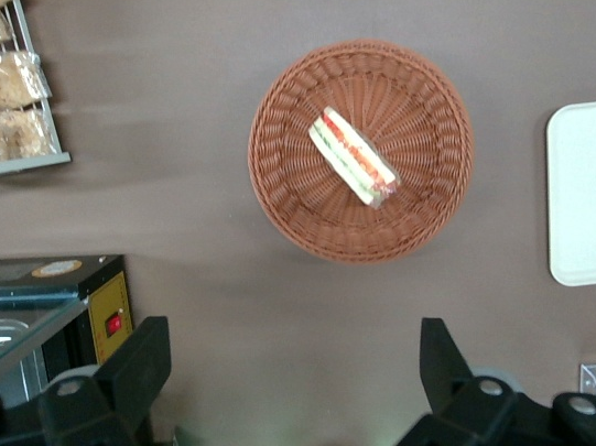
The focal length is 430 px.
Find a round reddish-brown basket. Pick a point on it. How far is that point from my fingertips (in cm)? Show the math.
Where the fingertips would meet: pixel (298, 324), depth ≈ 16.3 cm
Round reddish-brown basket: pixel (415, 84), depth ≈ 55.9 cm
Ahead = object depth - fingertip depth = 55.9 - 16.3 = 39.6 cm
Right of the fingertips ≈ 12.4 cm
Down from the fingertips ≈ -18.8 cm
Straight-line distance = √(ahead² + right² + down²) = √(39.6² + 12.4² + (-18.8)²) = 45.6 cm
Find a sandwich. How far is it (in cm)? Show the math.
Pixel: (353, 155)
Edge pixels: (336, 171), (367, 143)
Size in the image = √((367 - 336)² + (171 - 143)²) = 42 px
Physical size ≈ 5.1 cm
Distance from the camera = focal length · physical size / size in the image = 430 · 5.1 / 42 = 52.2 cm
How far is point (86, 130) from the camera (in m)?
0.61
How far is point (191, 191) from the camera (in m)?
0.63
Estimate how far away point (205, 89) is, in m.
0.60
